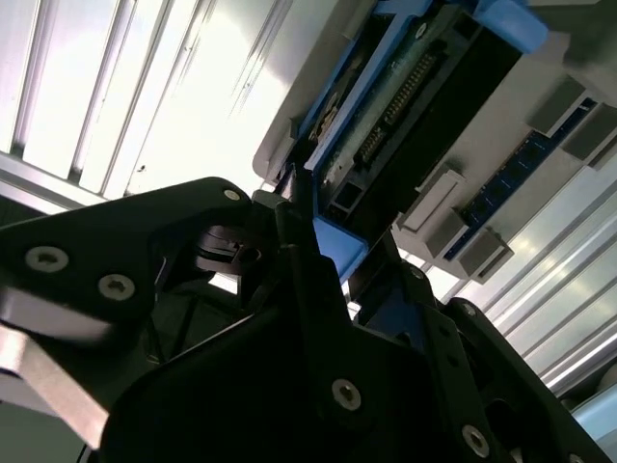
* **the spot at pixel [535, 314]/the disk at [405, 107] closer to camera:** the disk at [405, 107]
* **the spot at pixel [464, 166]/the spot at pixel [452, 282] closer to camera:** the spot at pixel [464, 166]
* **the spot at pixel [446, 160]/the spot at pixel [401, 178] closer to camera:** the spot at pixel [401, 178]
* **the spot at pixel [563, 180]/the spot at pixel [541, 79] closer to camera:** the spot at pixel [541, 79]
* **the spot at pixel [452, 282] ↔ the spot at pixel [563, 180] distance:** 118 millimeters
